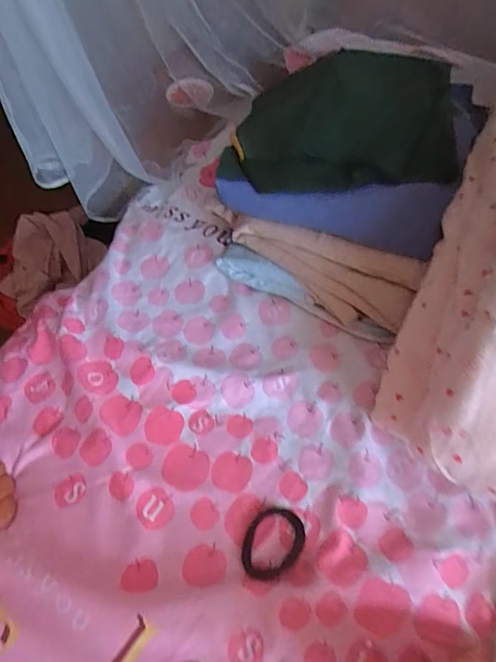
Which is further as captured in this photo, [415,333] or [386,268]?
[386,268]

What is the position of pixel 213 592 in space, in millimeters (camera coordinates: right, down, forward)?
(-31, 230, 394)

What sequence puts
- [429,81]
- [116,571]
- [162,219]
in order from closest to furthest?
[116,571], [429,81], [162,219]

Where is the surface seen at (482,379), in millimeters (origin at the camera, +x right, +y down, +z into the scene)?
(175, 37, 335)

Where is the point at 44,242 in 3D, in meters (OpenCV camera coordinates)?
(-0.613, -0.267, 1.347)

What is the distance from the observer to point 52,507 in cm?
45.3

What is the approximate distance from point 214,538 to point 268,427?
121 millimetres

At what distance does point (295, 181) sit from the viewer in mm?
498

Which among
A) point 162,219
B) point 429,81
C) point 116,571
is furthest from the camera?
point 162,219

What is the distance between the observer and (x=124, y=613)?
0.390m

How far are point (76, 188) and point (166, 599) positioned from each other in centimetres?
63.4

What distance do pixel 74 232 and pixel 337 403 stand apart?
3.852 feet

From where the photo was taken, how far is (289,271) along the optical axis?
20.85 inches

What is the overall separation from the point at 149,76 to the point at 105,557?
0.991 metres

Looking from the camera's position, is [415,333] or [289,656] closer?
[289,656]

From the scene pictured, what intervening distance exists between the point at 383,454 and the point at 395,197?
11.04 inches

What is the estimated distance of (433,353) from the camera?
41.1 cm

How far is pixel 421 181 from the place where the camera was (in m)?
0.489

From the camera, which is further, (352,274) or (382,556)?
(352,274)

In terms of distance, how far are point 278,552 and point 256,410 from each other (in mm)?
142

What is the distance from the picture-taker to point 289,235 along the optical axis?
52.4 centimetres

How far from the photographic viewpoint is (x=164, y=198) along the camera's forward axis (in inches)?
27.06

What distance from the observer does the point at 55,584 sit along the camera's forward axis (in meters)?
0.408
